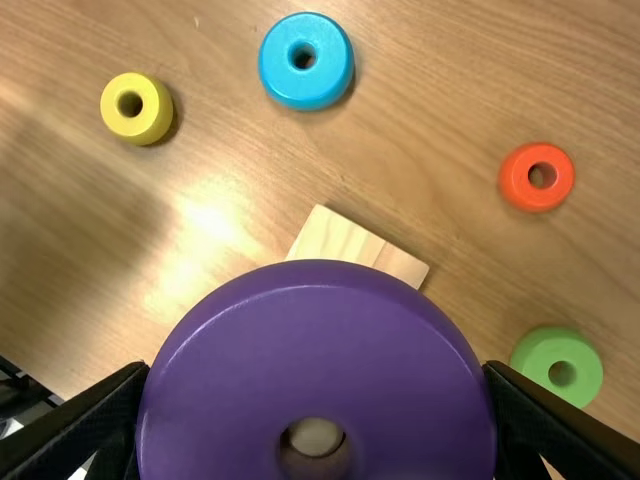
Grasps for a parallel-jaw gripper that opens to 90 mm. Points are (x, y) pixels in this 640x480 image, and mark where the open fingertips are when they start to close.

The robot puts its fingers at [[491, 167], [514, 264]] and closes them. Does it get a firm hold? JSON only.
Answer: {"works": false, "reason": "slips"}

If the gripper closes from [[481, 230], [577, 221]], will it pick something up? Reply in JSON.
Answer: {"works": false, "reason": "slips"}

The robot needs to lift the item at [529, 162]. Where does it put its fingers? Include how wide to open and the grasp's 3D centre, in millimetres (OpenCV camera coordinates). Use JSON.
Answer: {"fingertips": [[516, 130], [539, 228]], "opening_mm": 66, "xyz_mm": [140, -40, 251]}

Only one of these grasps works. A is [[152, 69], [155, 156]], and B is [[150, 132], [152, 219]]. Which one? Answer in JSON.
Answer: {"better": "A", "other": "finger_hits_object"}

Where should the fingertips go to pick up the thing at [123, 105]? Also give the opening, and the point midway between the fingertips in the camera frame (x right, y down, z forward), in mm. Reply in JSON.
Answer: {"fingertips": [[124, 155], [166, 68]], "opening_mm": 69, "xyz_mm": [-120, -92, 275]}

